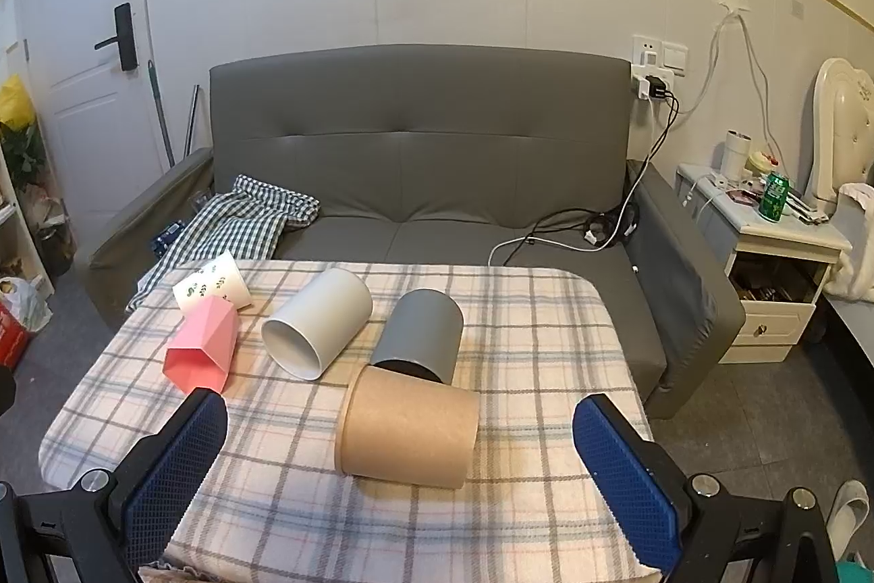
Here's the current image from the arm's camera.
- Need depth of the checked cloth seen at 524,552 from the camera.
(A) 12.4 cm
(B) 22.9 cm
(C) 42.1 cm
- B
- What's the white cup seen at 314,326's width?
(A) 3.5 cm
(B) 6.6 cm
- B
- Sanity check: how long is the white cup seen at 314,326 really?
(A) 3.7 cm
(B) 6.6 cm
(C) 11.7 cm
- C
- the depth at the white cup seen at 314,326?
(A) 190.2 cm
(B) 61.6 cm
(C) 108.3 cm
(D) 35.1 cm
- D
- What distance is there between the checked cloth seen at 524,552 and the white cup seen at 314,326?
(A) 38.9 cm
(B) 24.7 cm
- B
